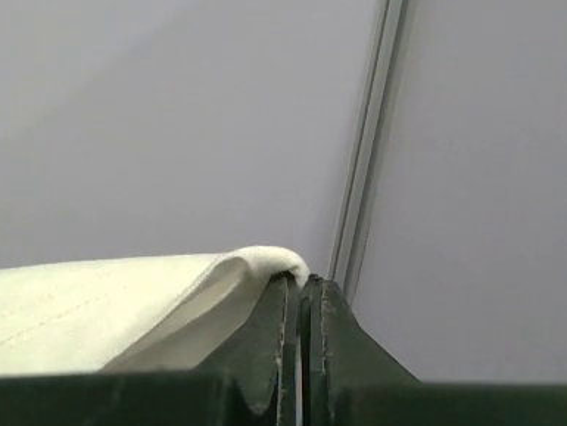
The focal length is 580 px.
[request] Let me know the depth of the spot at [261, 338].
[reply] 99 mm
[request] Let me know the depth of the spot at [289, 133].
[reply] 677 mm
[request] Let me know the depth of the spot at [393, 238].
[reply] 669 mm
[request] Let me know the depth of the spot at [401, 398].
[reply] 33 mm
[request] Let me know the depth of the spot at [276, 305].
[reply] 119 mm
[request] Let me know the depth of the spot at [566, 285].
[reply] 432 mm
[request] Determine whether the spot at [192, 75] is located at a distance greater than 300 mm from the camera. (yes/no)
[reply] yes
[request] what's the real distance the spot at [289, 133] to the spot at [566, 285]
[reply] 356 mm
